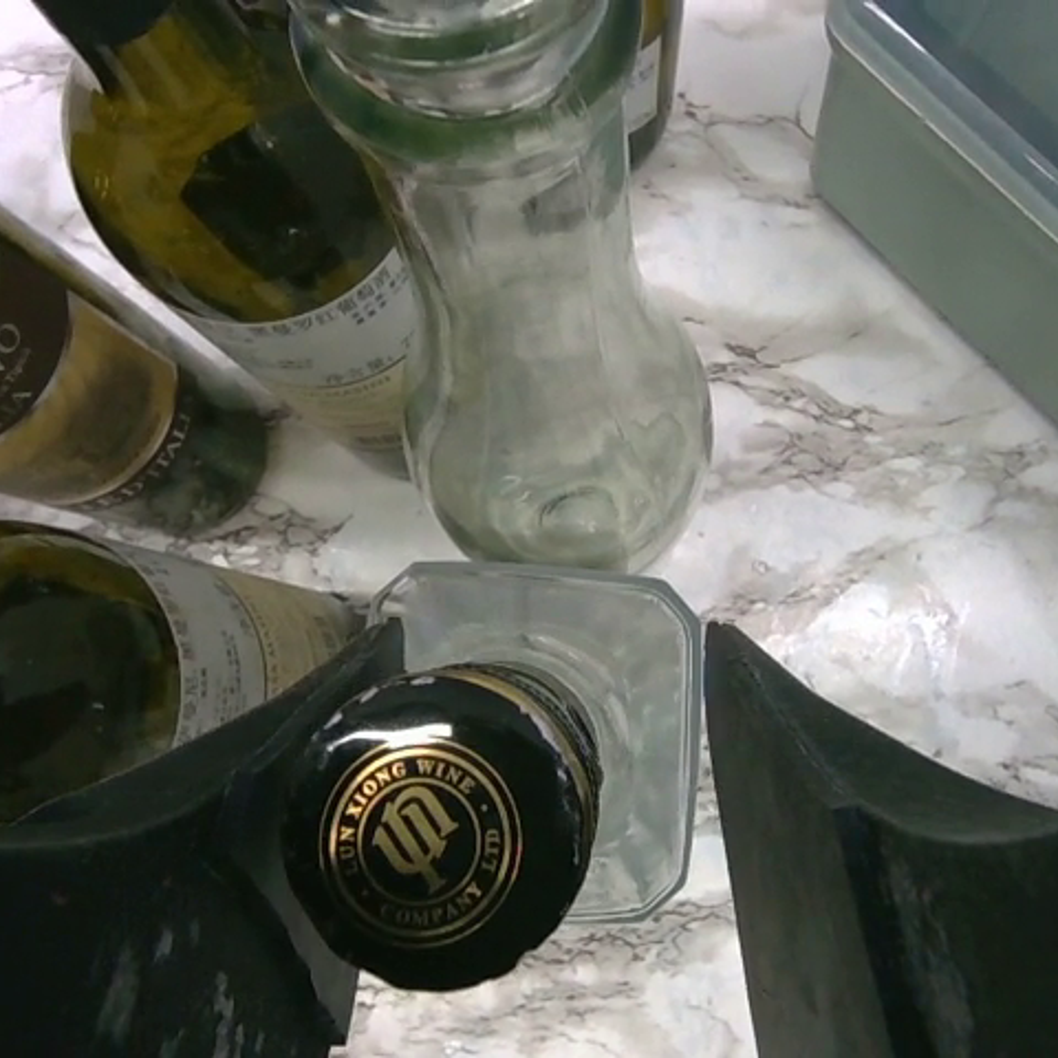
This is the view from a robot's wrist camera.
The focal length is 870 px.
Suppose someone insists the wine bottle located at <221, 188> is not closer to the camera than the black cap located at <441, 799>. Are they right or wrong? Right.
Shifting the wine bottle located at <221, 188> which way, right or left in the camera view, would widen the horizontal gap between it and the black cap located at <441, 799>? Left.
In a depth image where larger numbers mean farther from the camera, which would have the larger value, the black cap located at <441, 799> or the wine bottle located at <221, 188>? The wine bottle.
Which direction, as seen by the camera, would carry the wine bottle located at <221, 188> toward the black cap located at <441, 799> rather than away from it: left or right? Right.
